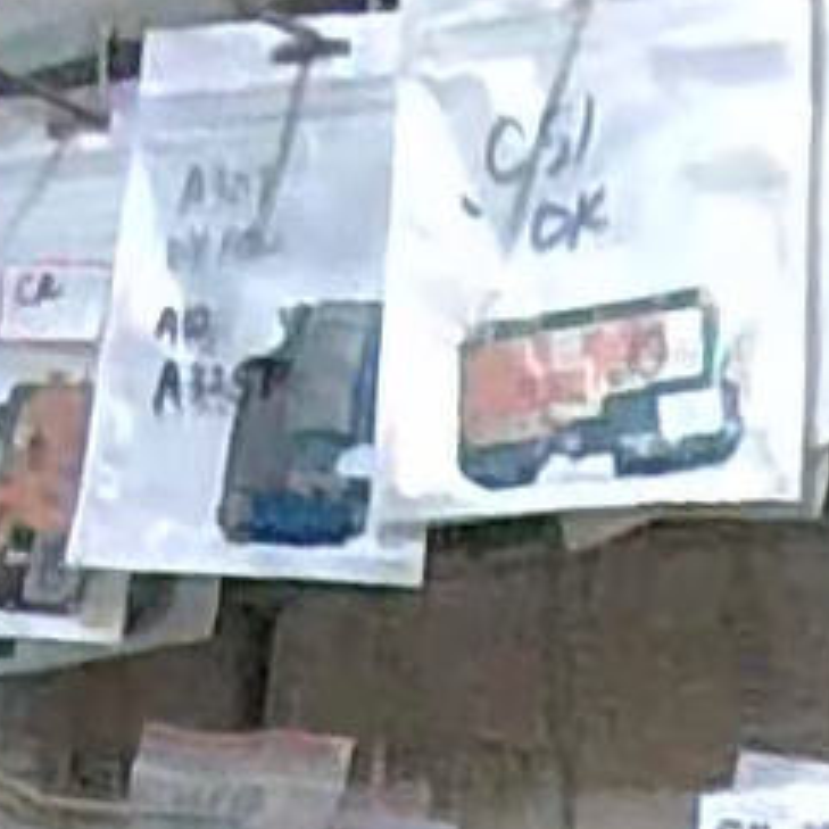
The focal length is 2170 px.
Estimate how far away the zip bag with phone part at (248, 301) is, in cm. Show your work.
Endpoints: (248, 23), (248, 578)
True size ≈ 14.8 cm
Size in pixels = 578 − 23 = 555 px
Depth = focal length × true size / size in pixels = 2170 × 14.8 / 555 = 57.9 cm
